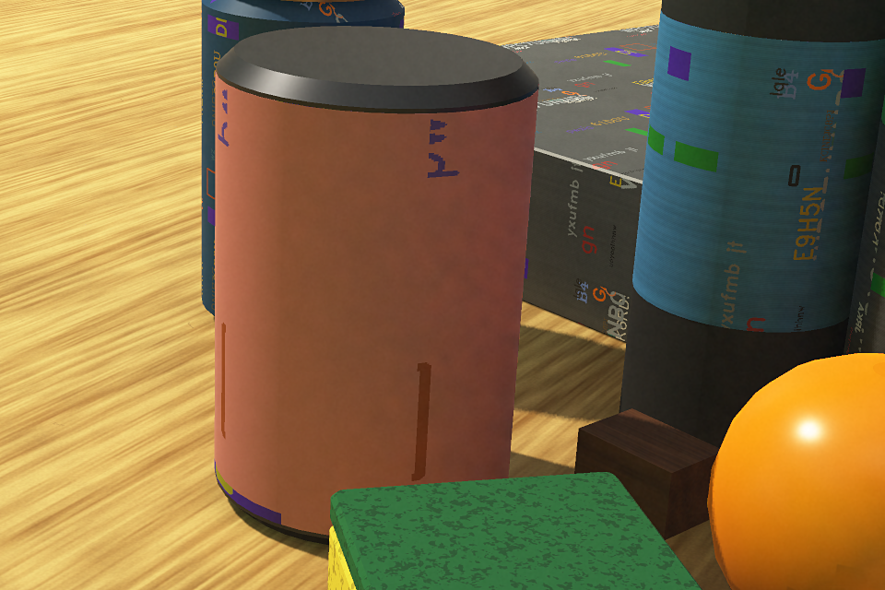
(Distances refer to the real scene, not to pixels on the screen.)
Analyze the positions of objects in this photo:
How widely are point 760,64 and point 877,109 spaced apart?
3.6 centimetres

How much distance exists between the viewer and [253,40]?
1.161 feet

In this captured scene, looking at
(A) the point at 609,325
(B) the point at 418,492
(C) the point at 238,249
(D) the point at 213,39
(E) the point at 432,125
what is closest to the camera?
(B) the point at 418,492

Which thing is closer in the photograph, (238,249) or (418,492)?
(418,492)

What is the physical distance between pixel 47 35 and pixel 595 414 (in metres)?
0.566

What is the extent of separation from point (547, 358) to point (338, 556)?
191mm

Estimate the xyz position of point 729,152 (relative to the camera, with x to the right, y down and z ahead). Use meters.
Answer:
(0.071, -0.035, 0.376)

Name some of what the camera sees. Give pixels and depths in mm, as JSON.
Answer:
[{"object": "can", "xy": [366, 264], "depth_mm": 326}]

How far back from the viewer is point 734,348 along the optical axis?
1.286ft

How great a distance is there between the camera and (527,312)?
0.505m

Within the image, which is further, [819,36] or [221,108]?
[819,36]

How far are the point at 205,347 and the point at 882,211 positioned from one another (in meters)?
0.206

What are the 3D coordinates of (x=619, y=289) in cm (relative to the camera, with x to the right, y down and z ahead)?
(5.6, -0.2, 48.1)

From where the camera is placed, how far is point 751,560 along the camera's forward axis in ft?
0.990

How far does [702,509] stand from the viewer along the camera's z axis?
0.374 m

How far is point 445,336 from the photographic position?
0.337 m

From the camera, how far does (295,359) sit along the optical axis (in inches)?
13.27

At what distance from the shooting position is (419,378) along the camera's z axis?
0.338m
